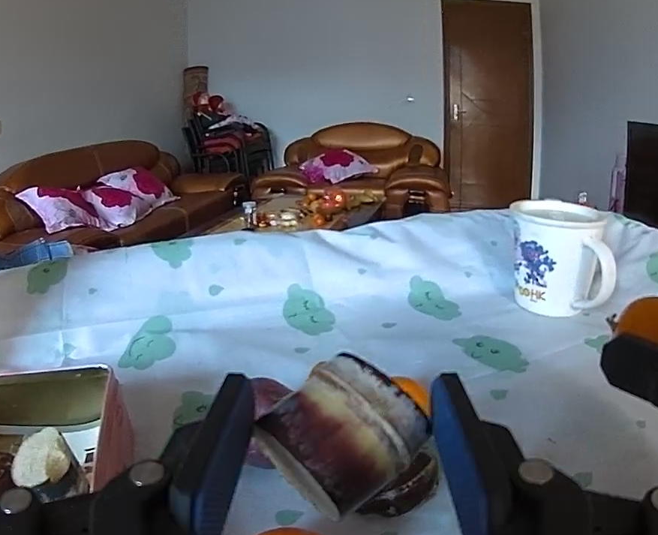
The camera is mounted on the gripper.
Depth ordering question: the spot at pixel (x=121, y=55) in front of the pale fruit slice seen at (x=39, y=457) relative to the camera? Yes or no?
No
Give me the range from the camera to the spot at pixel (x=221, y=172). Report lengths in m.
4.0m
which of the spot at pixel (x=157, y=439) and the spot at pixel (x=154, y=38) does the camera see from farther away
The spot at pixel (x=154, y=38)
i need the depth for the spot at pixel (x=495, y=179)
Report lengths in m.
4.2m
